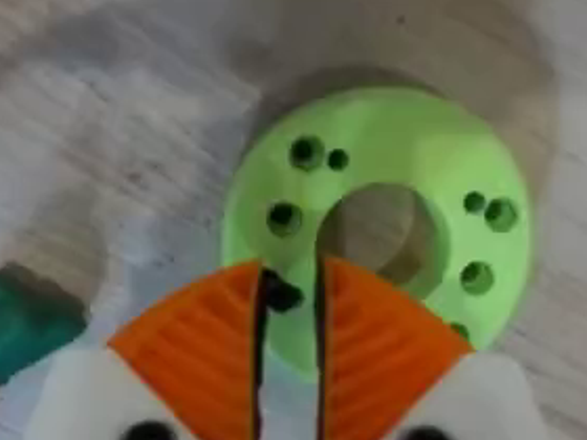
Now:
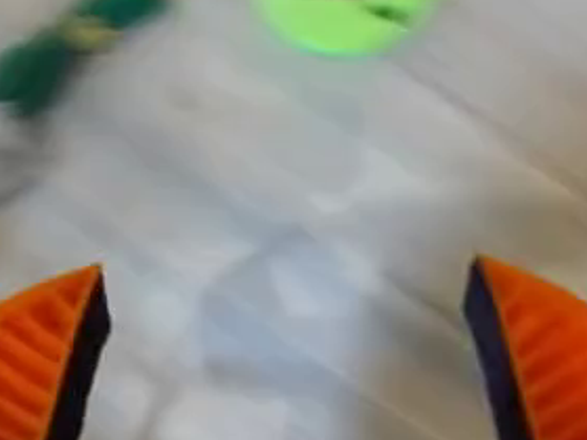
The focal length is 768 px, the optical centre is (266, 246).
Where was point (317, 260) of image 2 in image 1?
out of view
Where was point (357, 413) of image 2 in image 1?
out of view
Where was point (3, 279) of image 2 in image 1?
out of view
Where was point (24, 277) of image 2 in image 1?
out of view
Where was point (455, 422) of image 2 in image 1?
out of view
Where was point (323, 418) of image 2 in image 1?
out of view
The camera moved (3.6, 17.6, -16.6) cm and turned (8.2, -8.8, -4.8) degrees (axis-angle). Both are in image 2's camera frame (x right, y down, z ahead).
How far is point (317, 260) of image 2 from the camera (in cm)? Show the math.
In image 1: out of view, so can't triangulate
Depth by eye ≈ 40.5 cm
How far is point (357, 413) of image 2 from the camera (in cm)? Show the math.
In image 1: out of view, so can't triangulate
Depth by eye ≈ 40.9 cm
